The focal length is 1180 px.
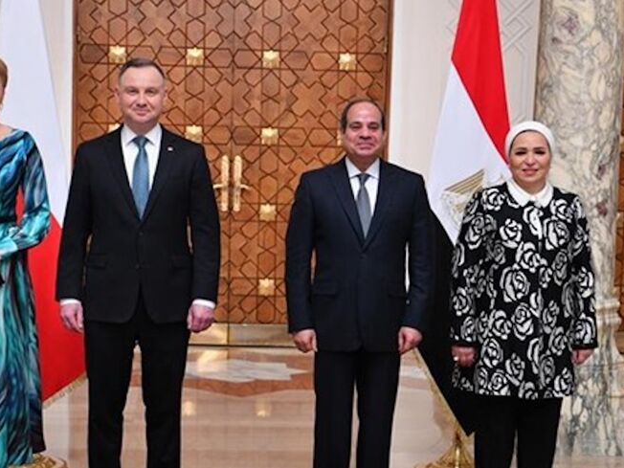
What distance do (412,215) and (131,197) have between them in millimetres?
1019

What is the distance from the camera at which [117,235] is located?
416 centimetres

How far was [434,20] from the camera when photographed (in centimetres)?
870

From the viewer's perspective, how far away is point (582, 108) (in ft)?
20.0

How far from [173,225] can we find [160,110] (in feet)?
1.36

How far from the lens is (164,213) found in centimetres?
418

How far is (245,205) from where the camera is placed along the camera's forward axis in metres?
9.14

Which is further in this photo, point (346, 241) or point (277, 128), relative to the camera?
point (277, 128)

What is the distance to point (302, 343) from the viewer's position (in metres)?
4.24

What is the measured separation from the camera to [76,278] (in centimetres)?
420

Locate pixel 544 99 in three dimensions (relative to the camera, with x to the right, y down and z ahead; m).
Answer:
(1.21, -0.70, 6.17)

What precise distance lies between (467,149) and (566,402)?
1.54m

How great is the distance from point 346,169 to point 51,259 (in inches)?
63.7

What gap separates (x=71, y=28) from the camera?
28.4 feet

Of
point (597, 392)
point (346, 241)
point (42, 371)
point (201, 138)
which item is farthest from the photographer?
point (201, 138)

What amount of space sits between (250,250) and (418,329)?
5.05 m

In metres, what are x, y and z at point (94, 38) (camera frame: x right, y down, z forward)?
(-1.64, -1.47, 8.81)

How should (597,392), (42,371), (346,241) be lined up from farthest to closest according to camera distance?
(597,392) > (42,371) > (346,241)

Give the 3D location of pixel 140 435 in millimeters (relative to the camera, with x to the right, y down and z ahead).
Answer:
(-913, 1073, 6221)

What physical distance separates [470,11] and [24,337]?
2.58 metres

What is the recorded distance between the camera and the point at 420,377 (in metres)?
8.32

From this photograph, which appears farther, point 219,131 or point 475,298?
point 219,131

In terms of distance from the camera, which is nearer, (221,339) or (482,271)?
(482,271)
